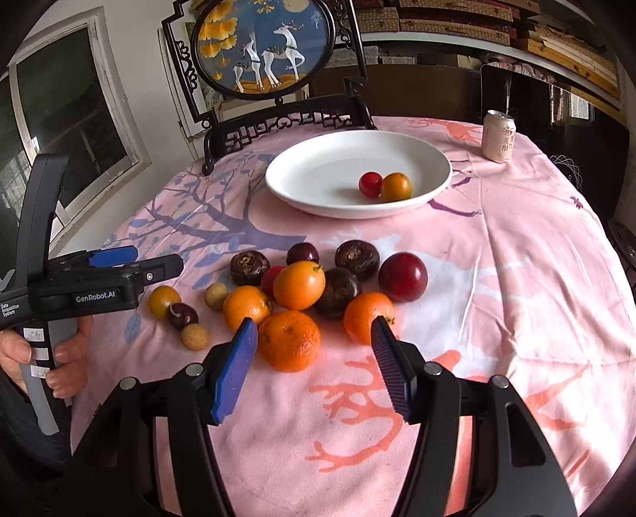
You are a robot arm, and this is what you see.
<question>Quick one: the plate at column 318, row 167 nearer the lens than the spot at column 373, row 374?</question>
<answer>no</answer>
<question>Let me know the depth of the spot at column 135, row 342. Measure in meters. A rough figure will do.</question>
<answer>Estimated at 0.20 meters.</answer>
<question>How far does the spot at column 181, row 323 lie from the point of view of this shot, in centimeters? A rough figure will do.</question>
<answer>Around 19 centimeters.</answer>
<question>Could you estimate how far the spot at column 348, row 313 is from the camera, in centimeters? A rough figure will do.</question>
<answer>It's 16 centimeters away.</answer>
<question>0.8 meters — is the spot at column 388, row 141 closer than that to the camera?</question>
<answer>yes</answer>
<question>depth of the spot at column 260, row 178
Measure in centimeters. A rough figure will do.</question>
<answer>I'd estimate 39 centimeters.</answer>
